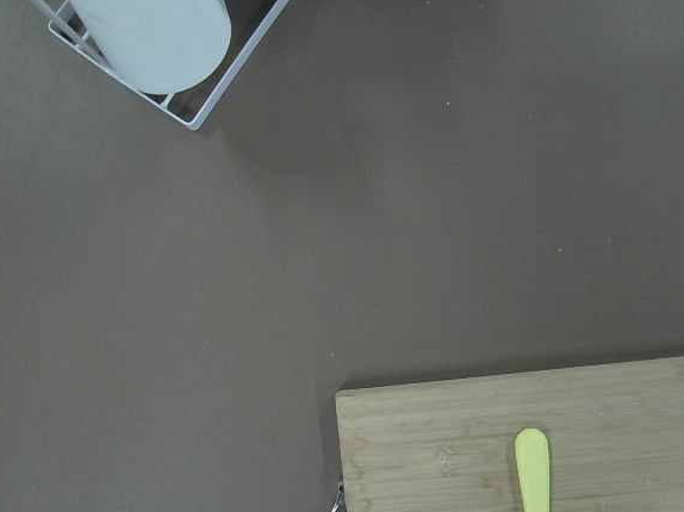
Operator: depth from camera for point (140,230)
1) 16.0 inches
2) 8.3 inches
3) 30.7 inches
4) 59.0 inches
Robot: 1
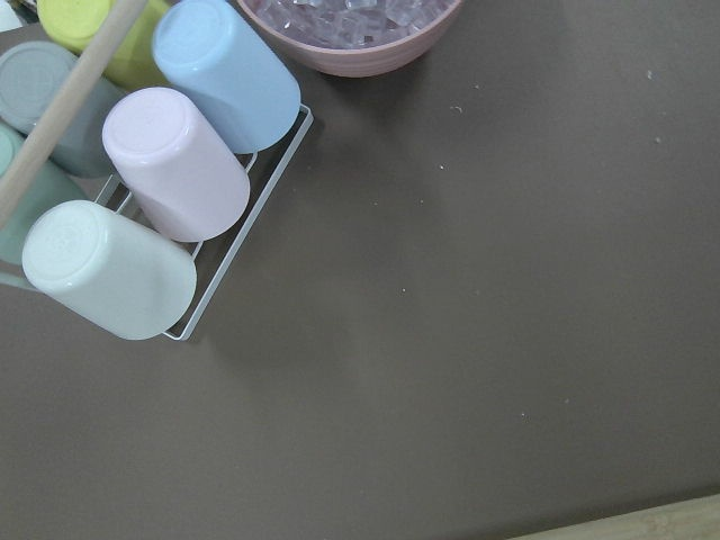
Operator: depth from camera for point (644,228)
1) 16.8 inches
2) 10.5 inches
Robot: 1
